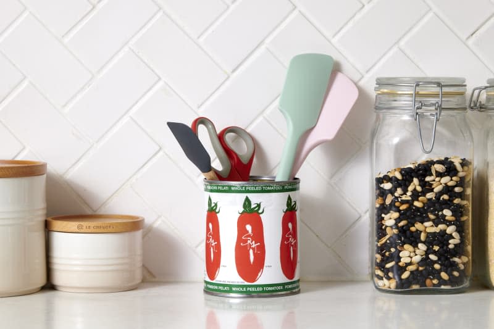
### Depth to the tomato can at 252,237, please. Tell me briefly.
The depth is 39.5 in.

### If I'm looking through this camera, how far away is the pink spatula at 328,116? Tell me briefly.
Roughly 42.1 in.

### Depth estimate for the kitchen utensil at 302,102, please. Tell me briefly.
Estimated at 42.0 in.

### What's the camera's distance to the wooden canister lid at 94,223? Tell me briefly.
Its depth is about 40.3 in.

### Guess how far the short white canister at 96,252 is from the lens. Tell me briefly.
40.4 in or so.

### Guess how far the glass storage jar at 422,185 is from the lens. Tell me briefly.
It's 40.1 in away.

### depth from camera for the point at 404,263
Tell me briefly.
Its depth is about 40.2 in.

### From the camera, how far is the point at 385,43? Tell me briefly.
The camera is 43.3 in from the point at 385,43.

